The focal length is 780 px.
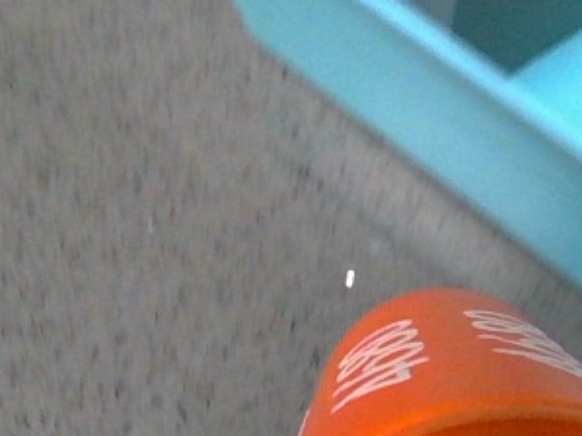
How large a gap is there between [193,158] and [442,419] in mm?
245

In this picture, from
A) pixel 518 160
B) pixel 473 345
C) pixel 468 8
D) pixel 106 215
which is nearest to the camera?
pixel 473 345

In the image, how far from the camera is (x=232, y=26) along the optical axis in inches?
12.35

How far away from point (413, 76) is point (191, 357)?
12.5 cm

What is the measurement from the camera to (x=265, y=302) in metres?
0.275

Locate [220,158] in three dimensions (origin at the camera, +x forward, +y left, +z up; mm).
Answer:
(296, 25, 21)

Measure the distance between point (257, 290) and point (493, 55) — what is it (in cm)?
11.5

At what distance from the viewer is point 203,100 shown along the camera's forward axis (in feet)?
0.999

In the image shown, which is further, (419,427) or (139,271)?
(139,271)

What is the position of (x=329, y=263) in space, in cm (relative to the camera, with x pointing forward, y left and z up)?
(27.6, -1.4, -1.7)

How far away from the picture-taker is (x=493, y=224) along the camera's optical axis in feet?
0.897

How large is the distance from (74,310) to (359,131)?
0.121 meters

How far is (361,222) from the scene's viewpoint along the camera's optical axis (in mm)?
280

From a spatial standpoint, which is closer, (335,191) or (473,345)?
(473,345)

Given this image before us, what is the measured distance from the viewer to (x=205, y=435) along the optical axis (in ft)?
0.858

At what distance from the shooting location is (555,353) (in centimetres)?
9.1

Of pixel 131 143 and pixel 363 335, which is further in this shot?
pixel 131 143

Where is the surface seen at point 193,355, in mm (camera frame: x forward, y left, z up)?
(272, 33, -48)

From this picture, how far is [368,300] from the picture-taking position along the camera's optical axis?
27.0 cm

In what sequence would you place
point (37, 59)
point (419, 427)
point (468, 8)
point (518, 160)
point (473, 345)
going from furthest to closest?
point (37, 59) → point (468, 8) → point (518, 160) → point (473, 345) → point (419, 427)

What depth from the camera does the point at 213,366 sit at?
0.884 feet

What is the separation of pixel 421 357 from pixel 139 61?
252mm

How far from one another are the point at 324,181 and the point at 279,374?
7.2 cm
